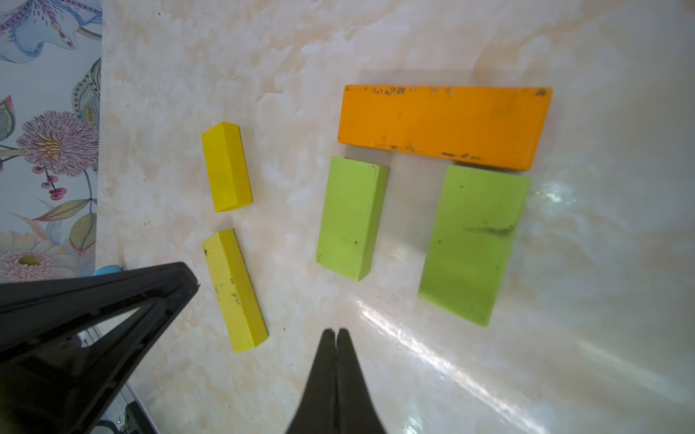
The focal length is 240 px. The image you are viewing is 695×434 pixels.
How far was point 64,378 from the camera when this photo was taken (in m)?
0.092

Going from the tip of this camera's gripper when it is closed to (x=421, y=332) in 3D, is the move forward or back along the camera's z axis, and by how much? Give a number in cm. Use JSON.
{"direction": "forward", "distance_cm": 3.5}

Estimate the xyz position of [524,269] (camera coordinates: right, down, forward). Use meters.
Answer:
(0.080, 0.024, 0.105)

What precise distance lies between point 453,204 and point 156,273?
0.128 m

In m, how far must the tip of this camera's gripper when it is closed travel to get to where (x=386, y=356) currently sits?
0.060

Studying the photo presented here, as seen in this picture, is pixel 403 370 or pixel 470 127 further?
pixel 403 370

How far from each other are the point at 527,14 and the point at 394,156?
0.075 metres

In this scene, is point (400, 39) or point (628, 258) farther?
point (400, 39)

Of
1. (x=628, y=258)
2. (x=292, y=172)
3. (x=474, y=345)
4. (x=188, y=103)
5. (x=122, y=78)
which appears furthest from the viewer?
(x=122, y=78)

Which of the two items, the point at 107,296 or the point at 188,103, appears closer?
the point at 107,296

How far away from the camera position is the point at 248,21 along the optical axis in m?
0.181

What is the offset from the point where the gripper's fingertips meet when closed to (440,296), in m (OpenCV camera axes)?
(0.044, -0.014, 0.014)

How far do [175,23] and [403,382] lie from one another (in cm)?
33.5

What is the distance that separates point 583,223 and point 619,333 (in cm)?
4.0

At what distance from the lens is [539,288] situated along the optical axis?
103mm

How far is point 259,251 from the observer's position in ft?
0.625

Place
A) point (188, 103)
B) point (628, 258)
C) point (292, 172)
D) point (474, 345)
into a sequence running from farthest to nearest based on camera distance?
point (188, 103) → point (292, 172) → point (474, 345) → point (628, 258)

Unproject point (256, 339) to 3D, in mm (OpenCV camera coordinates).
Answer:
(-64, 91, 184)

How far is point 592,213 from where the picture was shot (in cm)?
9.3

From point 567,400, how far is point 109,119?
504 millimetres

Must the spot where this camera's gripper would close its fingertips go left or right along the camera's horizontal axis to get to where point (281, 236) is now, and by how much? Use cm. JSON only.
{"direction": "left", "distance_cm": 4.4}

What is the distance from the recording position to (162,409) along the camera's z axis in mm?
304

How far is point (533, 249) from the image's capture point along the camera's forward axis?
103mm

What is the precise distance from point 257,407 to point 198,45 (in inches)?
11.66

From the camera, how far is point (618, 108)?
8.8cm

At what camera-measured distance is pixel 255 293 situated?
0.197 meters

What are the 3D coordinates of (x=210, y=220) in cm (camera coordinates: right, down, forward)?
(-11.8, 0.8, 22.1)
